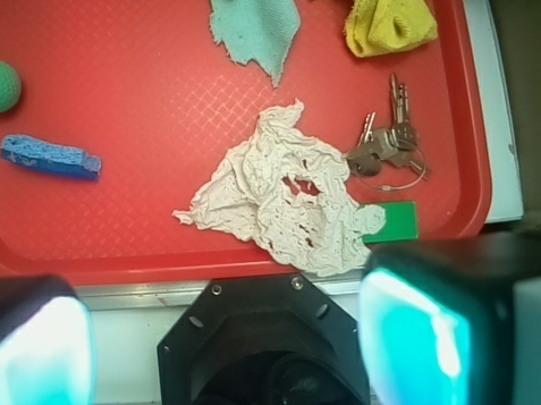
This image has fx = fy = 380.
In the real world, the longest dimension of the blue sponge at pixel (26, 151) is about 7.2 cm.
